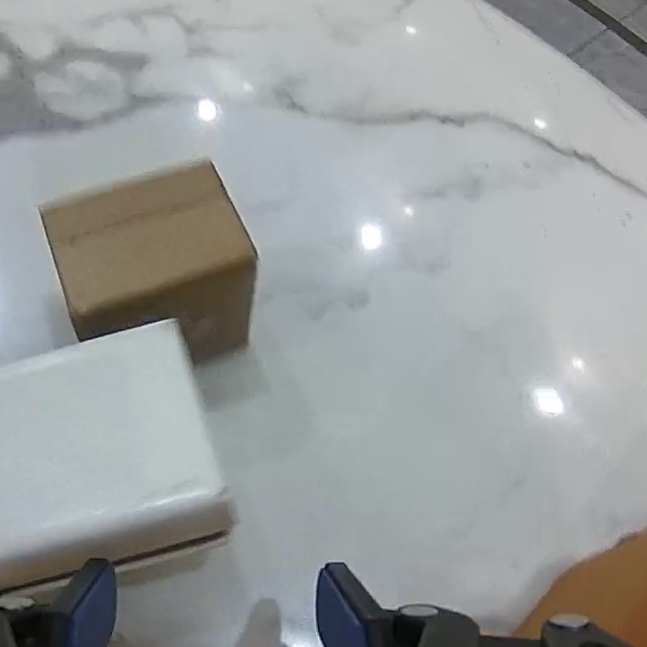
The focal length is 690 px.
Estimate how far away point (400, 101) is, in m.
0.299
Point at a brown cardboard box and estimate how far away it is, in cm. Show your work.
Pixel: (161, 245)
Edge pixels: (66, 300), (253, 245)
Apparent span = √((253 - 66)² + (300 - 245)²) = 195 px
True span ≈ 5.5 cm
Distance from the camera = focal length × true span / apparent span = 690 × 5.5 / 195 = 19.5 cm
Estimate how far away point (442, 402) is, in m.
0.241
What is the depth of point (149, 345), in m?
0.179
